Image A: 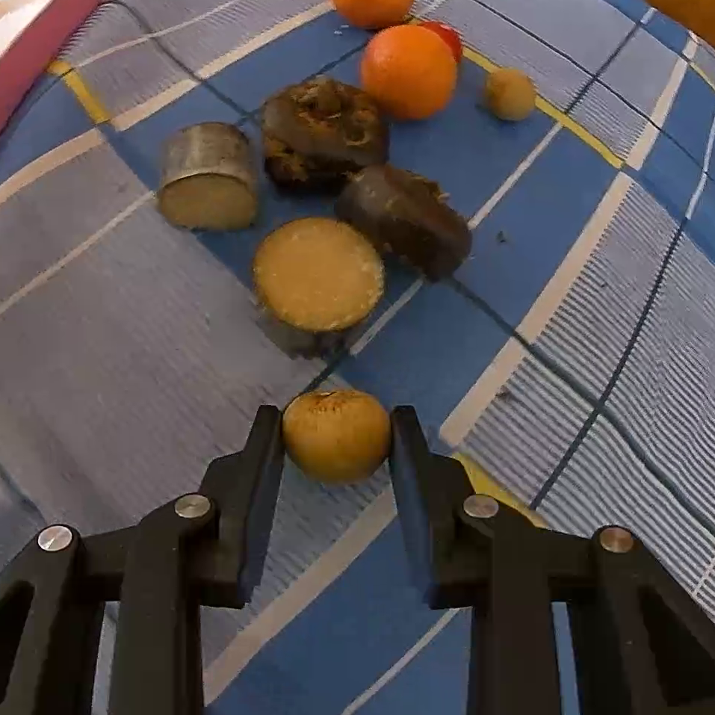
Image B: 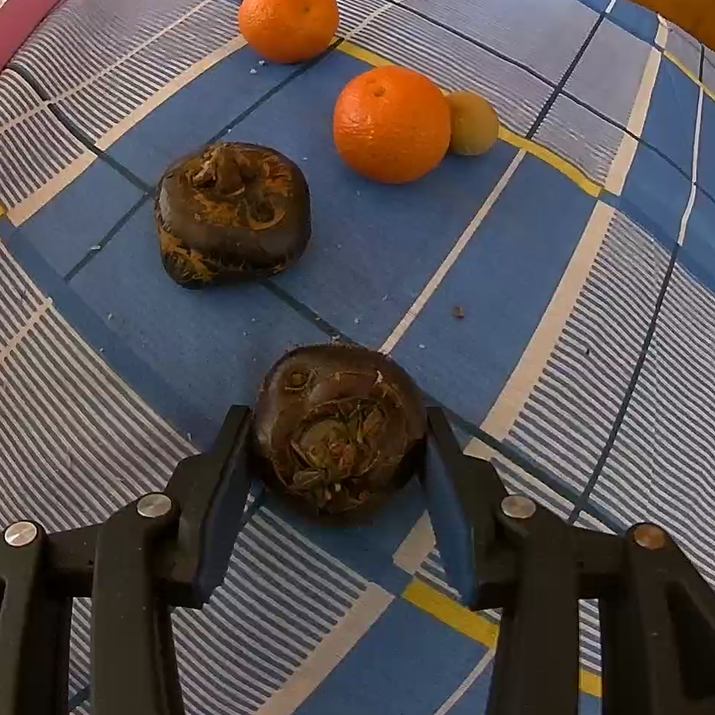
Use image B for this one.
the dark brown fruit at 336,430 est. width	4.0 cm.
